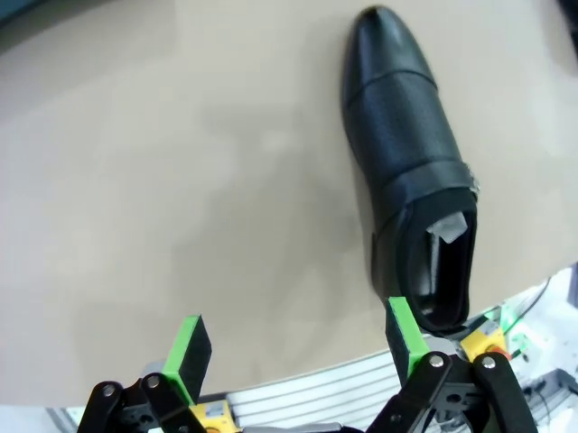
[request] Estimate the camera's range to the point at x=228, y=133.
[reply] 9.9 inches
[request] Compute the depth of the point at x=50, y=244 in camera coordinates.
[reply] 9.6 inches
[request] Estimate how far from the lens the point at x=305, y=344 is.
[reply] 12.1 inches
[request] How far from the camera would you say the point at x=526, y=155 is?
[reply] 12.1 inches
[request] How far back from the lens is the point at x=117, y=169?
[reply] 9.5 inches
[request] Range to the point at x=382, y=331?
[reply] 12.6 inches
